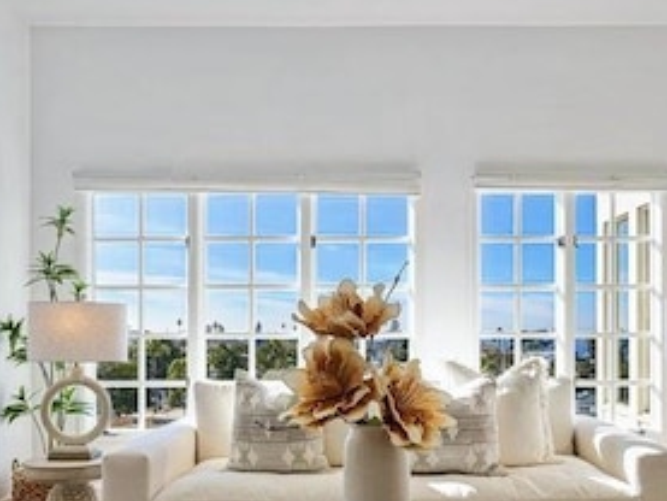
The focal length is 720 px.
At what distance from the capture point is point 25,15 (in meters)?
4.45

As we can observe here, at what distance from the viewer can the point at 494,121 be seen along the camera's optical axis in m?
4.38

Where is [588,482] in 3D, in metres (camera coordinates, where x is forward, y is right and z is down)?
(2.89, 1.08, 0.98)

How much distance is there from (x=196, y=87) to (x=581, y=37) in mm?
2333

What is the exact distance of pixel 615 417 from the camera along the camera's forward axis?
4290mm

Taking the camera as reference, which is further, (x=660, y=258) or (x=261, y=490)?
(x=660, y=258)

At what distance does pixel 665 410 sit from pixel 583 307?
2.58 ft

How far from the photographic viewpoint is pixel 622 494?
9.24 feet

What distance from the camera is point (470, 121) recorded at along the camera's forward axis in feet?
14.4

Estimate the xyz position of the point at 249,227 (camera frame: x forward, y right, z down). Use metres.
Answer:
(4.50, -0.51, -0.12)

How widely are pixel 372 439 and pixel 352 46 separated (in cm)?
320

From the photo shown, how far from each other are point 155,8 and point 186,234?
51.0 inches

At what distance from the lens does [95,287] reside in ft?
14.8

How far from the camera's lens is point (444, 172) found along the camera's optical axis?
4372 millimetres

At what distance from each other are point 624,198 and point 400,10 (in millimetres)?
1785

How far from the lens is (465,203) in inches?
171

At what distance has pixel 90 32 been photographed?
457cm

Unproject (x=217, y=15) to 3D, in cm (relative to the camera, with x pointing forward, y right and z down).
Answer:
(435, -66, -133)

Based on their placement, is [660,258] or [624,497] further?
[660,258]

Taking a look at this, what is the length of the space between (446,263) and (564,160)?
3.10 feet

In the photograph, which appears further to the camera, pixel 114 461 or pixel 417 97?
pixel 417 97
